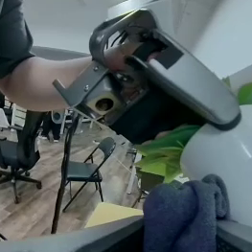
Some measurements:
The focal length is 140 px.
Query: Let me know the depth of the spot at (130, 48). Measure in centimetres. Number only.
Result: 12.9
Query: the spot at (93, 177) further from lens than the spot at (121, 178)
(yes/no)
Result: No.
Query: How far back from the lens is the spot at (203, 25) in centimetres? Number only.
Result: 208.0
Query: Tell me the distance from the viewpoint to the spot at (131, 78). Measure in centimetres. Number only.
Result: 13.3
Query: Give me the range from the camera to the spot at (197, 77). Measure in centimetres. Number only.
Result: 8.8
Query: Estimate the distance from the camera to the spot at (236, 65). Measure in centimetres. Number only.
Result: 56.9
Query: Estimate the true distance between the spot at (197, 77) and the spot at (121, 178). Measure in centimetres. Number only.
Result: 265.1
